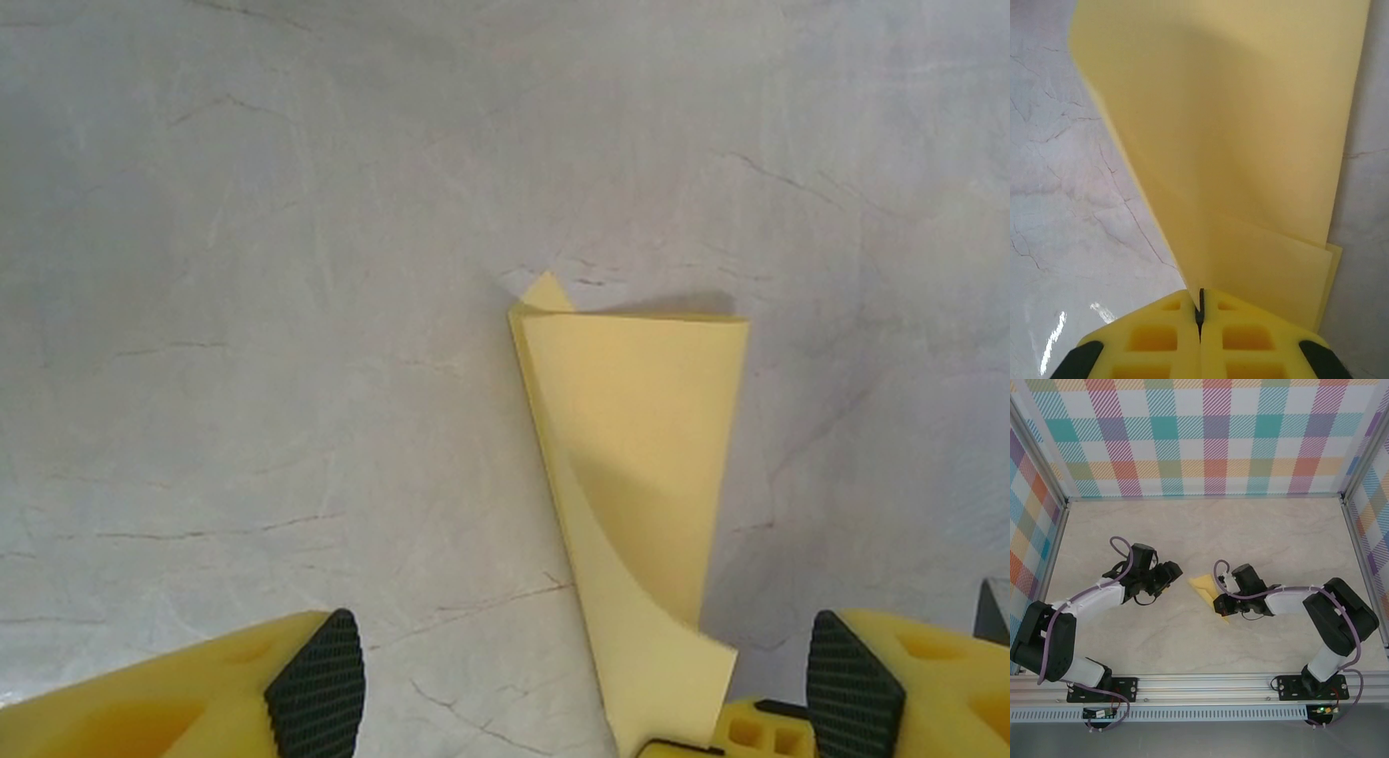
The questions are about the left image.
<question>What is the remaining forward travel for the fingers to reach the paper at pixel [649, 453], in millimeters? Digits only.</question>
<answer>107</answer>
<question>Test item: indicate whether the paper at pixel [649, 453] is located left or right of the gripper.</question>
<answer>right</answer>
